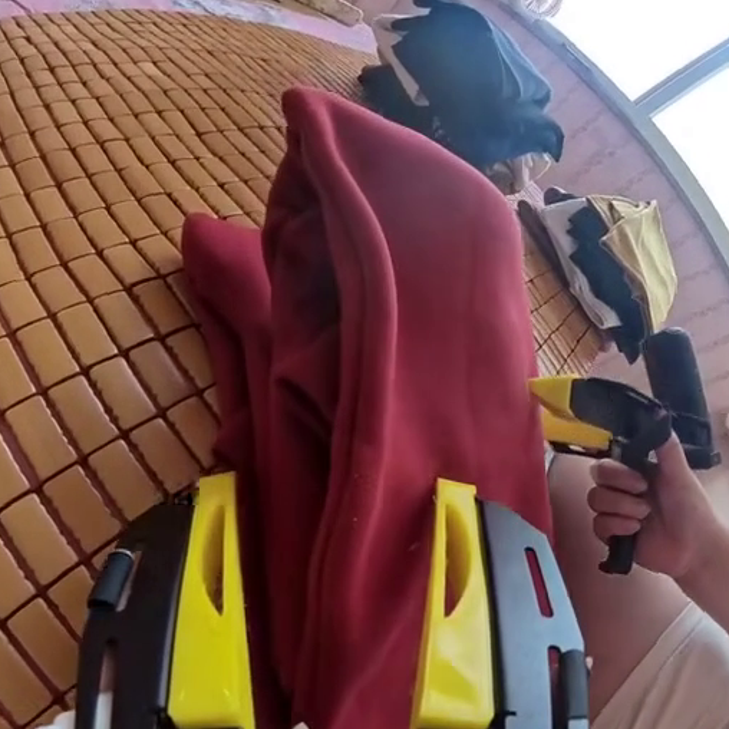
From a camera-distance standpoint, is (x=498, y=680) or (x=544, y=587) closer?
(x=498, y=680)

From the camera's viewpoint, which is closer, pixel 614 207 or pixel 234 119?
pixel 234 119

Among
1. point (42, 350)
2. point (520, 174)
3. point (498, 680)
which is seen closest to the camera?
point (498, 680)

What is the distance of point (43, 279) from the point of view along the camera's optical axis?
0.18 m

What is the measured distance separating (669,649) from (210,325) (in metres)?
0.41

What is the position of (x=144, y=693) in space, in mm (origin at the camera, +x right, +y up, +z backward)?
(-38, -53, -47)

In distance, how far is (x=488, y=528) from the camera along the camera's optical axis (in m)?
0.09

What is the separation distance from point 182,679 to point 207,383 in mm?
160

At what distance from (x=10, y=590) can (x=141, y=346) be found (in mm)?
127

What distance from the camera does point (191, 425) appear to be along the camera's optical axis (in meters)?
0.18

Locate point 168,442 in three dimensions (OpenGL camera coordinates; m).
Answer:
(-0.090, -0.032, -0.170)

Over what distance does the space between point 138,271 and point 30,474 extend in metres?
0.13

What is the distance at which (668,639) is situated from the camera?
0.22 m

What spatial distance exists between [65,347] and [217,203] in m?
0.16

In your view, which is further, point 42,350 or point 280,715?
point 42,350

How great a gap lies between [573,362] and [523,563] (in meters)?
0.49

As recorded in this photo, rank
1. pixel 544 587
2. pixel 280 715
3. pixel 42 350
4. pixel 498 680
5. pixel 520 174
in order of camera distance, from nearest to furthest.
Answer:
1. pixel 498 680
2. pixel 544 587
3. pixel 280 715
4. pixel 42 350
5. pixel 520 174

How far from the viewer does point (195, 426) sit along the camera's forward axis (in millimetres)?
182

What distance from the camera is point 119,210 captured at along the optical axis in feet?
0.74

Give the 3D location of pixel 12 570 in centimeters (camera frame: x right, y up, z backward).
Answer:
(-13.6, -6.9, -10.4)

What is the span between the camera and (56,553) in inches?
4.64

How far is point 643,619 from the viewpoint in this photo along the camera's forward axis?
0.809ft

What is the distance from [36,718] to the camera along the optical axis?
0.08 m
